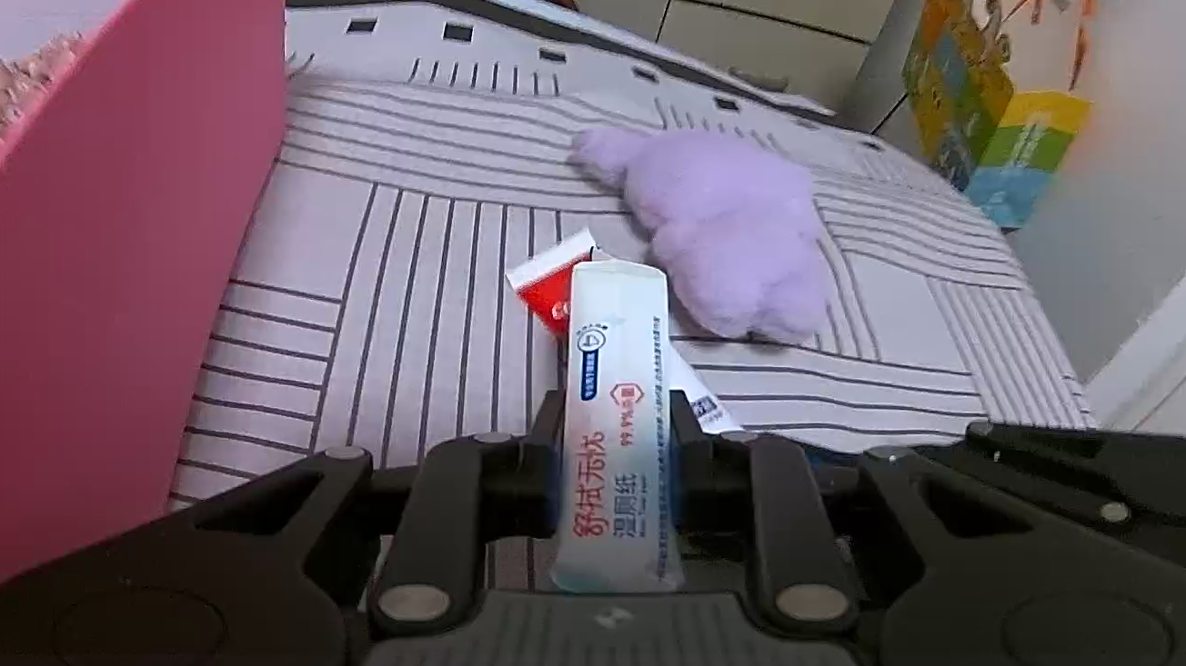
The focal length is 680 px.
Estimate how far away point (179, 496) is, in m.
0.139
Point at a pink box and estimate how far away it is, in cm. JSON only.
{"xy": [84, 252], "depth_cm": 9.0}
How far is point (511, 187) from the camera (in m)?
0.263
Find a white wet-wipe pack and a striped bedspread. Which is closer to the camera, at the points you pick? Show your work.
White wet-wipe pack: at (616, 415), depth ~ 13.0 cm
Striped bedspread: at (420, 252), depth ~ 22.6 cm
Depths: 13.0 < 22.6
Closer to the camera: white wet-wipe pack
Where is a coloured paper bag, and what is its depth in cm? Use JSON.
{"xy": [993, 124], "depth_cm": 56.3}
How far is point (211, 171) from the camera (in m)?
0.159
